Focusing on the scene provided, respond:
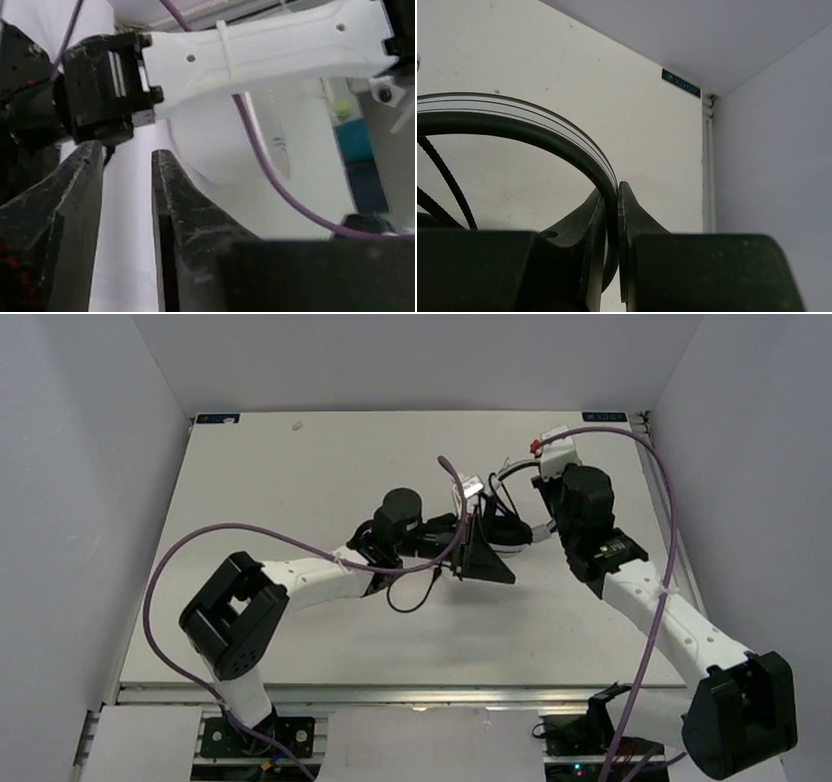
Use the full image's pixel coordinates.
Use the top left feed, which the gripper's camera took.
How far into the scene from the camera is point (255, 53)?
387 millimetres

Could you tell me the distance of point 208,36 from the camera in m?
0.39

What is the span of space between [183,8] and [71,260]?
70.9 cm

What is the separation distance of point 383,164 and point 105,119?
59.3 cm

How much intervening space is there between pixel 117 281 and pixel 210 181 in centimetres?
39.9

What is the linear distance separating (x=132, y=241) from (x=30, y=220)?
0.56m

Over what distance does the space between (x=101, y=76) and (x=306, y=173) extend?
2087 millimetres

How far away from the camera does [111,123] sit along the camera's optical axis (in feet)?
1.25

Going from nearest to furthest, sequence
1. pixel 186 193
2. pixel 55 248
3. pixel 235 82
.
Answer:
pixel 55 248, pixel 186 193, pixel 235 82

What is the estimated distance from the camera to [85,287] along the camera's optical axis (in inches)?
4.59

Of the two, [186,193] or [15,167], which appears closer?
[186,193]

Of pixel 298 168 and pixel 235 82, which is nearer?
pixel 235 82

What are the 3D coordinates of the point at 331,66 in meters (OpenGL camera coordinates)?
(0.096, 0.070, -0.391)

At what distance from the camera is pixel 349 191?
90.17 inches

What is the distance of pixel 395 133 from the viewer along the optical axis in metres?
0.82

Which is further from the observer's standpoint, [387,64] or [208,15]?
[208,15]

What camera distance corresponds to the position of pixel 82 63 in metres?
0.38

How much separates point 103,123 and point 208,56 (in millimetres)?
99

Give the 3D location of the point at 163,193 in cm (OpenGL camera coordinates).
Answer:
(-1.0, -0.8, -10.4)

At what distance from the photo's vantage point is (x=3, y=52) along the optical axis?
1.449 feet

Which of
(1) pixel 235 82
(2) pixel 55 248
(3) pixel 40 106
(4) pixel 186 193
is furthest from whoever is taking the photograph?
(3) pixel 40 106

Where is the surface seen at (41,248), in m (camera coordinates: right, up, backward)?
(-0.025, -0.014, -0.074)

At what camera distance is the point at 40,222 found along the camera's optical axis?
0.282ft
